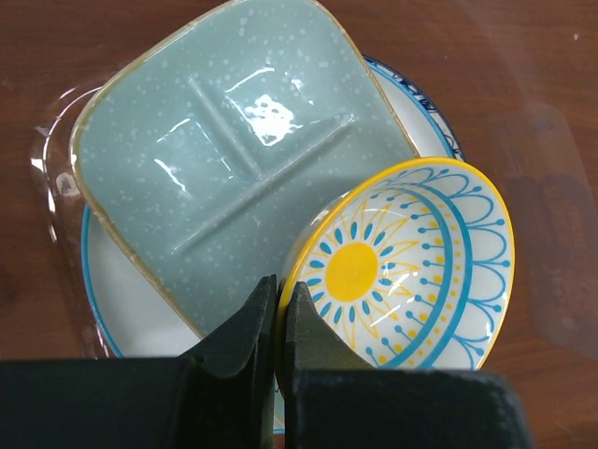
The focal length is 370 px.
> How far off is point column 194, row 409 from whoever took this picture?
35 mm.
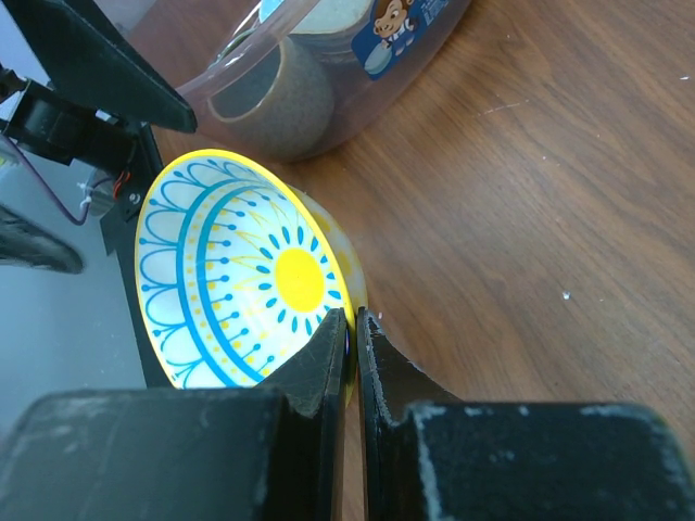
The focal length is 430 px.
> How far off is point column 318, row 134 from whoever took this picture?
390 mm.
